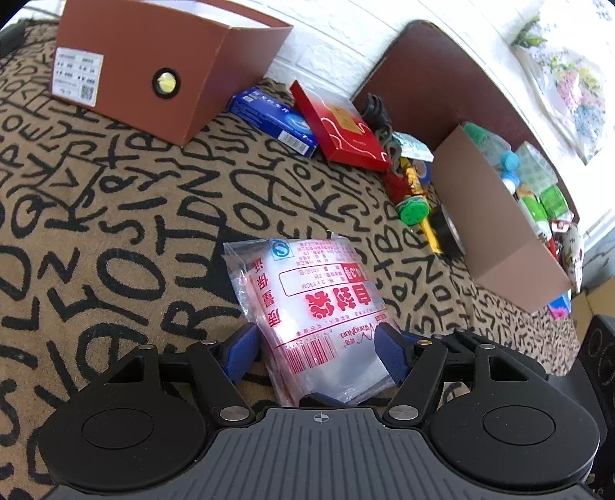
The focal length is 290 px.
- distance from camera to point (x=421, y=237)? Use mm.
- 334 mm
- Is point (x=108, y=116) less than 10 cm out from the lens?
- no
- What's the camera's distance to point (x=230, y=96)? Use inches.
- 10.1 in
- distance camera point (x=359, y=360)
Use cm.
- 13.6 cm
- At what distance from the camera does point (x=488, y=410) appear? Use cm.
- 5.5 cm
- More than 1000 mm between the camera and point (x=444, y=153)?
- no
